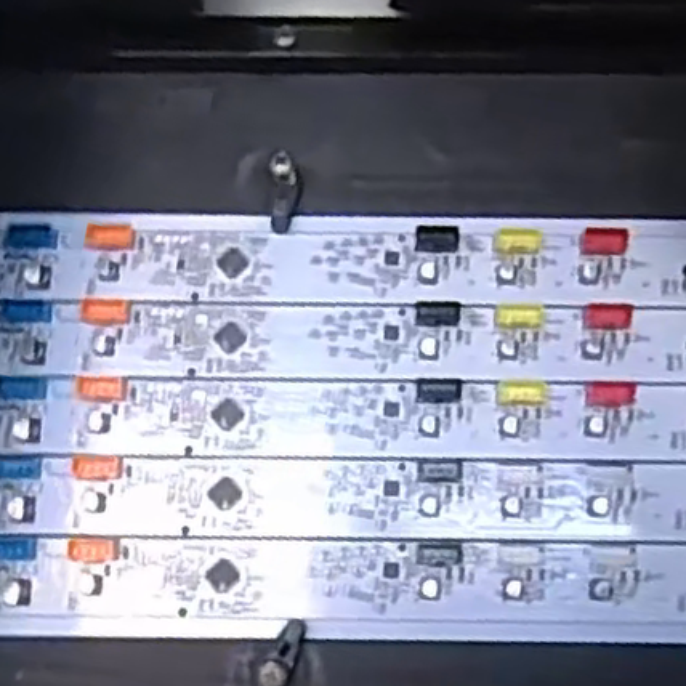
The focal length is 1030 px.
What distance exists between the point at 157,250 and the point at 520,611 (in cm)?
14.5

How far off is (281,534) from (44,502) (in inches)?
2.62

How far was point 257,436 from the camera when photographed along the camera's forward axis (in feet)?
0.950

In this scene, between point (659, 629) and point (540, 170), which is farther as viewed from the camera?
point (540, 170)

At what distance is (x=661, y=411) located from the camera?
11.47 inches

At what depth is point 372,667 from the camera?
0.277m

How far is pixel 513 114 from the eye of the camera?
316 mm

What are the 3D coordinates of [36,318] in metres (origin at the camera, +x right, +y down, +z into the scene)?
(-0.088, -0.007, 0.297)

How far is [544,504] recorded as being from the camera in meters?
0.285

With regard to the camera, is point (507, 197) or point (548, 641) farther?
point (507, 197)

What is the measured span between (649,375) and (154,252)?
0.481ft

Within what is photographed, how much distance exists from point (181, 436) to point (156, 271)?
4.9cm

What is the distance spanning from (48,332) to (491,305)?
127 mm

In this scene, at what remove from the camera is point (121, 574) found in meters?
0.281

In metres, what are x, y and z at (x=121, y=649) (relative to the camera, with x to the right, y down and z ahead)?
(-0.060, 0.084, 0.278)

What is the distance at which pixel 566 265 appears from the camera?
0.302 m

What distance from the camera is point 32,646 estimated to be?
0.277 m

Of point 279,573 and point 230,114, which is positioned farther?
point 230,114

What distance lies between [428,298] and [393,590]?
0.273 feet

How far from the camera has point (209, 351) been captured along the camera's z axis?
0.969 ft

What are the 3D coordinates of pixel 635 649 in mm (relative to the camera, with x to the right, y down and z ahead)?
(80, 83, 279)
